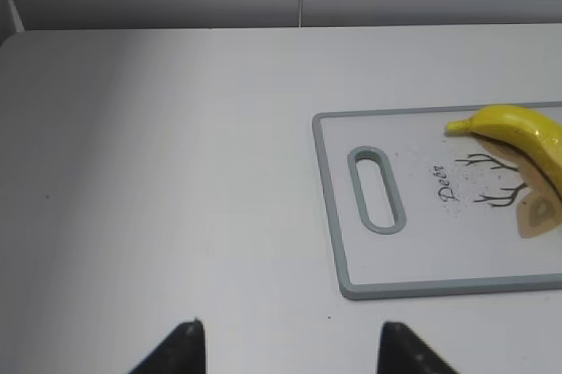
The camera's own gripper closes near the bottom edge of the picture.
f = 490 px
Laterally, the cutting board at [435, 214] lies away from the gripper tips by 132 mm right.
For the fingertips to be even with the cutting board, the arm must advance 316 mm.
